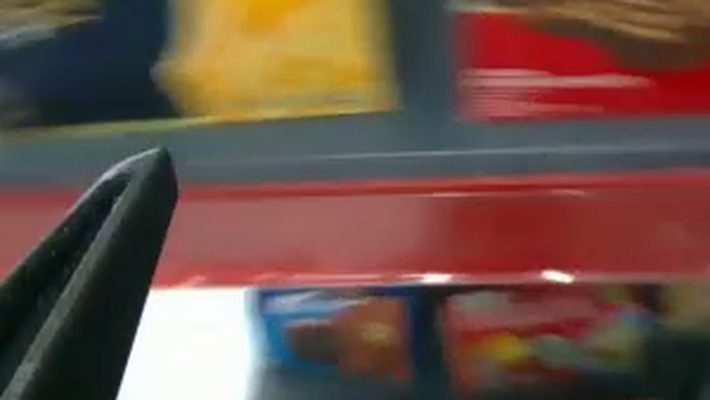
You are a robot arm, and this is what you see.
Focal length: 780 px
What's the depth of the shelf at column 415, row 230 in this frame?
[1] 59 cm
[2] 28 cm
[3] 40 cm
=> 2
Estimate the distance that separates the dark box at column 131, row 17 and the spot at pixel column 502, row 164.
[1] 23 cm
[2] 13 cm
=> 2
How much distance separates the camera from the spot at pixel column 294, row 50?
[1] 27 cm
[2] 13 cm
[3] 56 cm
=> 1
If I'm looking through this camera, how far away is the spot at pixel column 266, row 275?
[1] 30 cm
[2] 54 cm
[3] 100 cm
=> 1
